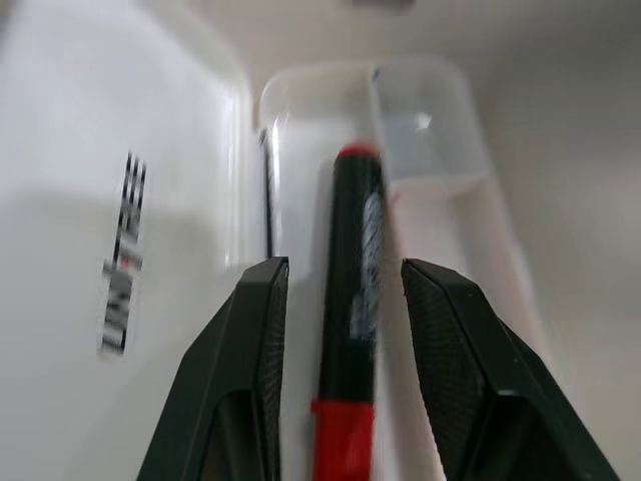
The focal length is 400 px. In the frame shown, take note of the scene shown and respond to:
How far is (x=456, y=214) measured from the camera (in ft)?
0.489

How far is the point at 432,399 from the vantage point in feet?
0.273

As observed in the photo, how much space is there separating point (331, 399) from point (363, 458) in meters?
0.018

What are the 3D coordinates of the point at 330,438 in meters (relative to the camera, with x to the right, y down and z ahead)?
(0.003, 0.057, 0.115)

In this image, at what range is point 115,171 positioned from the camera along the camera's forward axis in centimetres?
10.6

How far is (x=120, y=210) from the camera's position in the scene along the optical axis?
0.104m

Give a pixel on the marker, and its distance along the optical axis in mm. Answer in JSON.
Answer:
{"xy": [353, 302], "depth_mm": 127}

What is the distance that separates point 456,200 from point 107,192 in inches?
4.64

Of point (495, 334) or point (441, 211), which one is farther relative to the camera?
point (441, 211)

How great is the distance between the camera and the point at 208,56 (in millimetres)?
154

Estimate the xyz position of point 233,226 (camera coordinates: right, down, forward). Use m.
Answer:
(-0.031, -0.006, 0.145)

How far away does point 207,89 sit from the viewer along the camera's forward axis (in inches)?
5.97

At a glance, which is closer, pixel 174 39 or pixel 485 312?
pixel 485 312

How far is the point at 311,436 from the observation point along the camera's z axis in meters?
0.127

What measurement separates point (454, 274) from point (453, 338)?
0.068ft

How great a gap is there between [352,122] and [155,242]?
0.094m

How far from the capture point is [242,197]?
15.0cm

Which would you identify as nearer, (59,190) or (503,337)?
(503,337)
